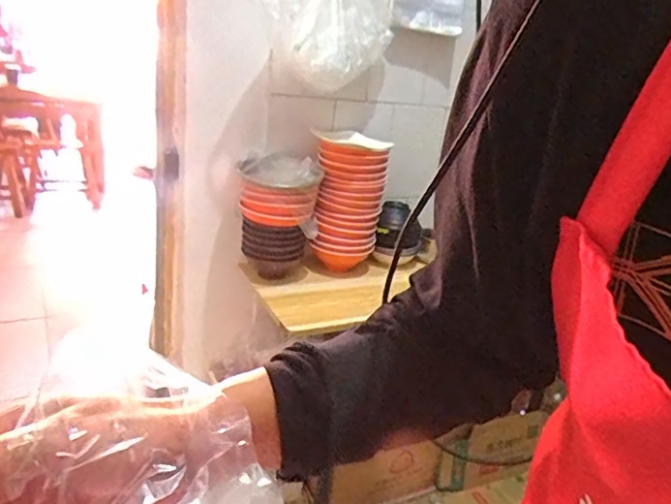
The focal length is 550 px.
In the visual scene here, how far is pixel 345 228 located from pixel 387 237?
0.661 feet

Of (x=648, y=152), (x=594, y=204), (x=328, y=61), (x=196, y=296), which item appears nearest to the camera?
(x=648, y=152)

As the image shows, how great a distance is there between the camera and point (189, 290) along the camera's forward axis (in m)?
1.78

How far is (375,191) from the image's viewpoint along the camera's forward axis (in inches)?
63.70

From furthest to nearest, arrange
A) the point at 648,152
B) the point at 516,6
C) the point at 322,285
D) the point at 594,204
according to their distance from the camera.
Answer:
the point at 322,285
the point at 516,6
the point at 594,204
the point at 648,152

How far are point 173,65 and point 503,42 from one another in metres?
1.39

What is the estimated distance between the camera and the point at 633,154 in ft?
0.72

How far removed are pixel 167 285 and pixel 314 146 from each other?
25.26 inches

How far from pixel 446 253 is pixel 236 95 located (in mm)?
1278

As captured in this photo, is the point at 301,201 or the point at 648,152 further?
the point at 301,201

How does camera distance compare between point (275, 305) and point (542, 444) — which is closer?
point (542, 444)

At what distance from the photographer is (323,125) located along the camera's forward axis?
5.498ft

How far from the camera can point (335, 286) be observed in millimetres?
1649

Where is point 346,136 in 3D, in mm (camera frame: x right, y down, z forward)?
(33, -354, 1694)

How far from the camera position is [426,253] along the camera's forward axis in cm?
183.6

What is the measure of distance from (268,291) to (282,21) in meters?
0.69

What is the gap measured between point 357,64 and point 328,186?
0.34 meters

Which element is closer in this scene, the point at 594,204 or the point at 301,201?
the point at 594,204

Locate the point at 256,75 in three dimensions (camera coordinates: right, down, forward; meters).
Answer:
(-0.219, -0.489, 1.547)

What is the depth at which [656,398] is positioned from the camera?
18.2 cm

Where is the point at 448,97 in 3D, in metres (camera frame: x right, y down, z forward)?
(0.382, -0.521, 1.848)

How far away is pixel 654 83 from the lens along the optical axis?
8.41 inches

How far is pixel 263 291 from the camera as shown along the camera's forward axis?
1.52 meters
